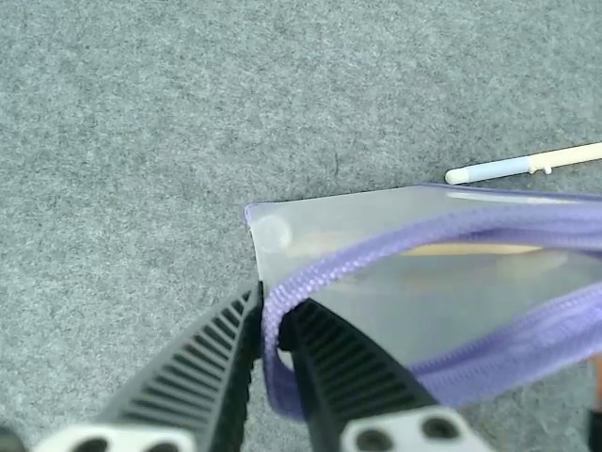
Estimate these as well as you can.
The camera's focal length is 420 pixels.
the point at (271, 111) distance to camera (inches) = 12.4
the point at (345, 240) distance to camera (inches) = 11.0
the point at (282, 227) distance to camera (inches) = 11.5
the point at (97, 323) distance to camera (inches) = 11.2
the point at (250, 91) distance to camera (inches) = 12.5
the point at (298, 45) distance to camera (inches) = 12.8
